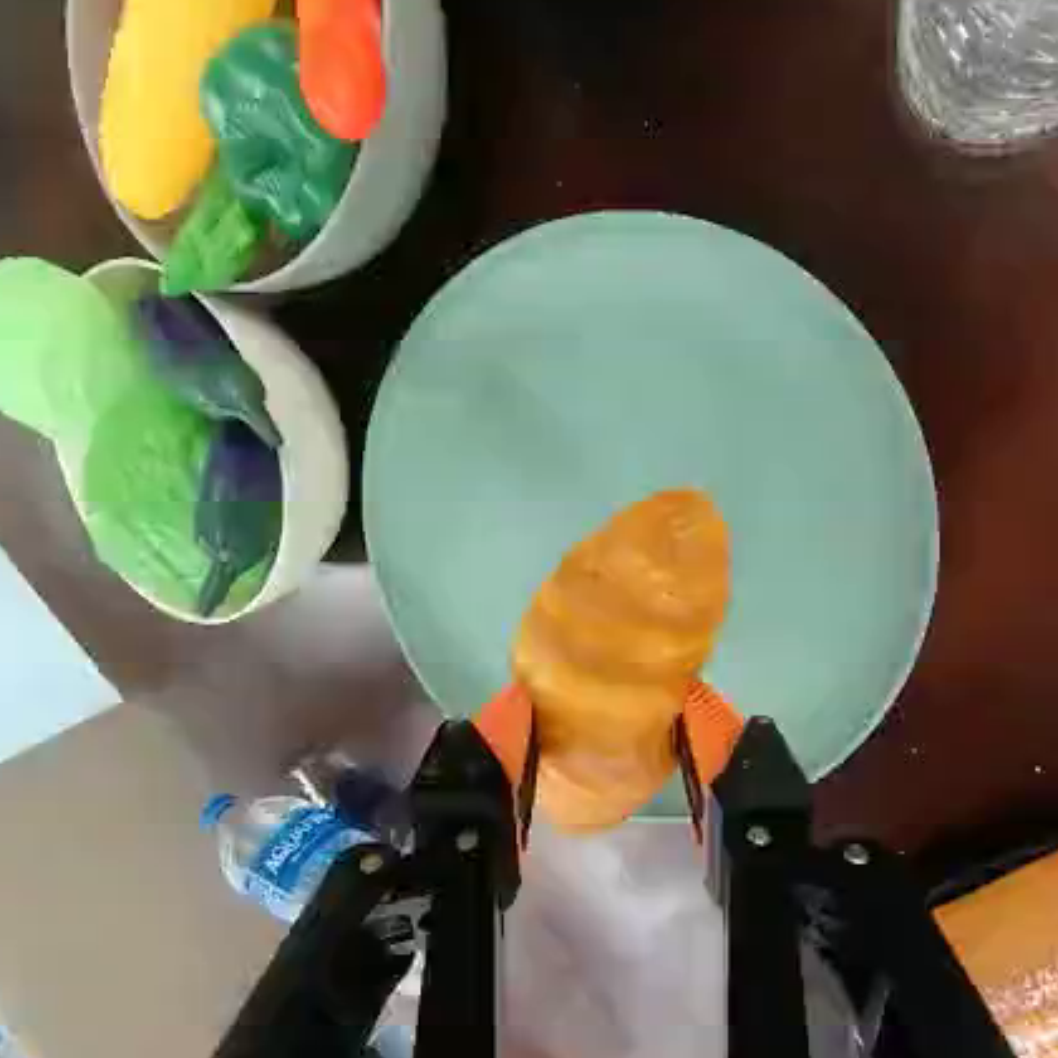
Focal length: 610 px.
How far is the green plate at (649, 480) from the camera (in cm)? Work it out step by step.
Real size ≈ 24.5 cm
Edge pixels: (369, 431), (934, 530)
Size in pixels = √((934 - 369)² + (530 - 431)²) = 574 px
Distance from the camera = focal length · real size / size in pixels = 610 · 24.5 / 574 = 26.0 cm
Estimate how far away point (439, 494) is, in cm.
29.0
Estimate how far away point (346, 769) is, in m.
0.39
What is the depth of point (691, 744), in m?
0.16
